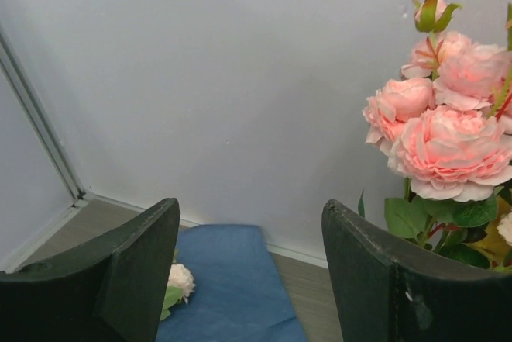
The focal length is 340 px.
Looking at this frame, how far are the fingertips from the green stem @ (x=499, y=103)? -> 20.6 cm.
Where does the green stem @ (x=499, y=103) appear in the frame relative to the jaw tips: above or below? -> Above.
